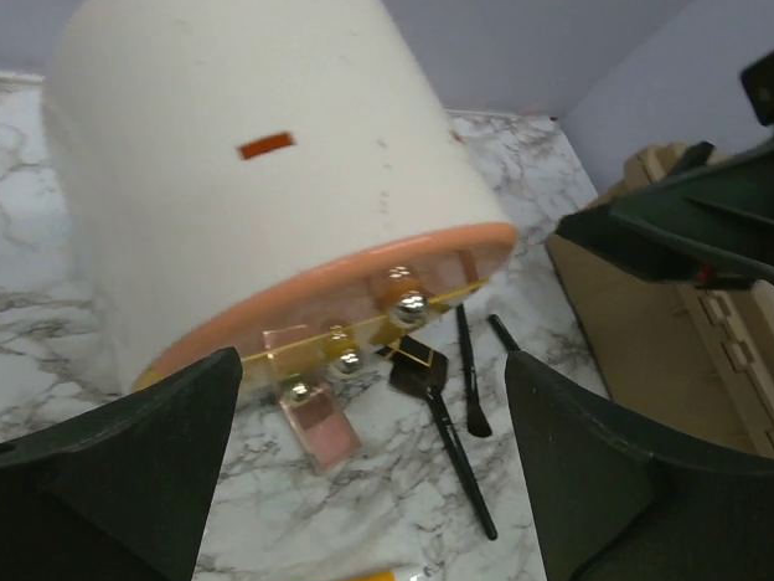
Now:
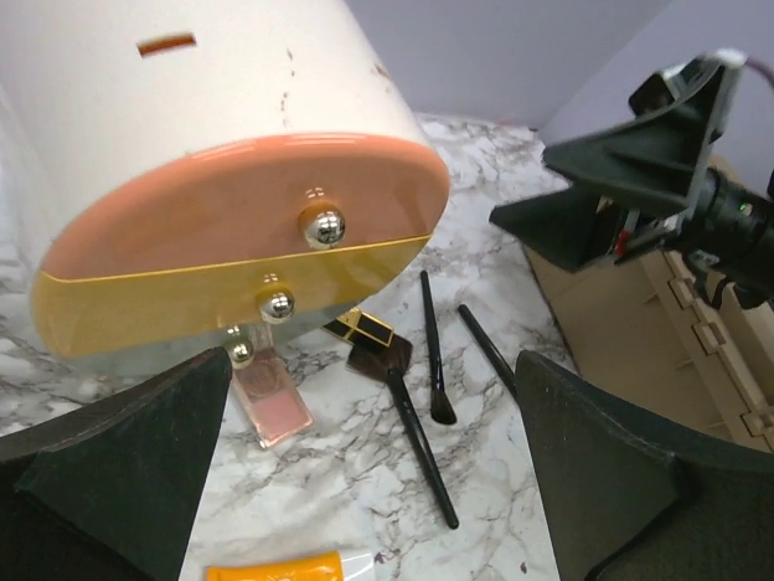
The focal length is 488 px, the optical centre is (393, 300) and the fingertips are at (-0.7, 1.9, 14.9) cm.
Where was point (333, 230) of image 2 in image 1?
[417, 310]
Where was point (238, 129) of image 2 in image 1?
[346, 240]
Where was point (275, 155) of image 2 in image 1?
[379, 261]
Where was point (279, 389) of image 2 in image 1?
[329, 415]
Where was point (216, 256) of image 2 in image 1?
[303, 335]
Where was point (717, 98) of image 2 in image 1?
out of view
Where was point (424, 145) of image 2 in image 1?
[504, 221]
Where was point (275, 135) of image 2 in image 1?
[380, 242]
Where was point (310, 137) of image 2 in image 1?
[411, 238]
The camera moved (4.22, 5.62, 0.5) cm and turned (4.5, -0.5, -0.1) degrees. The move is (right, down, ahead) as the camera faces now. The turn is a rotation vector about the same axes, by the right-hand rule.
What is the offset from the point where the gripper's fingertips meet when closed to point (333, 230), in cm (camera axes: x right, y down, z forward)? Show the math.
Match in image 1: (417, 310)
Lens distortion: small
Without the rotation = (417, 310) rotated by (-4.5, 0.5, 0.1) degrees = (421, 349)
Shift in y = 349 - 230 = 119 px
Pixels from centre = 349 - 300 = 49 px
Depth = (focal length × move down - pixels from centre × move ahead) / shift = (488 × 5.62 - 49 × 0.5) / 119 = (2742.56 - 24.5) / 119 = 2718.06 / 119 = 22.8 cm
Right of the camera = (x - centre x) × depth / focal length = (333 - 393) × 22.8 / 488 = -2.8 cm
Down from the camera = (y - centre y) × depth / focal length = (230 - 300) × 22.8 / 488 = -3.3 cm
From the fingertips = (right, down, depth) - fingertips = (-2.8, -3.3, 22.8) - (-0.7, 1.9, 14.9) = (-2.1, -5.2, 7.9) cm
Is that point where the fingertips would close? no
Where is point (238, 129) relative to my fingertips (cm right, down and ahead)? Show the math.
Match in image 1: (346, 240)
Lens distortion: small
Without the rotation = (346, 240) rotated by (-4.5, 0.5, 0.1) degrees = (351, 279)
Shift in y = 279 - 129 = 150 px
Pixels from centre = 279 - 300 = -21 px
Depth = (focal length × move down - pixels from centre × move ahead) / shift = (488 × 5.62 - (-21) × 0.5) / 150 = (2742.56 - (-10.5)) / 150 = 2753.06 / 150 = 18.4 cm
Right of the camera = (x - centre x) × depth / focal length = (238 - 393) × 18.4 / 488 = -5.8 cm
Down from the camera = (y - centre y) × depth / focal length = (129 - 300) × 18.4 / 488 = -6.4 cm
From the fingertips = (right, down, depth) - fingertips = (-5.8, -6.4, 18.4) - (-0.7, 1.9, 14.9) = (-5.1, -8.3, 3.5) cm
Is that point where the fingertips would close? no
